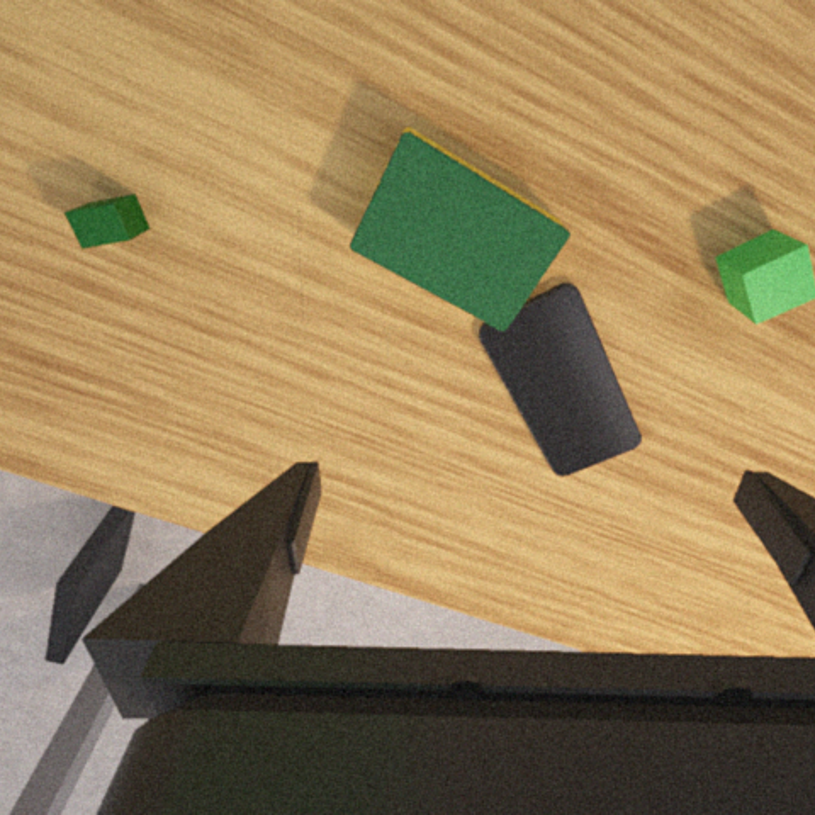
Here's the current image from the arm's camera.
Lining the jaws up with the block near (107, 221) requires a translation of 21.1 cm to the left and 0.4 cm up.
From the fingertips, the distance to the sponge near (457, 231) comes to 22.7 cm.
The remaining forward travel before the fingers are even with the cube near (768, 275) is 22.4 cm.
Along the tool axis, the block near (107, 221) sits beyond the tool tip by 22.6 cm.
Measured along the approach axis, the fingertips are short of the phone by 25.1 cm.
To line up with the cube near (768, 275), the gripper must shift right.
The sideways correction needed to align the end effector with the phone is 7.2 cm to the right.
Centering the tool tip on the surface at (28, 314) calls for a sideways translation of 30.4 cm to the left.
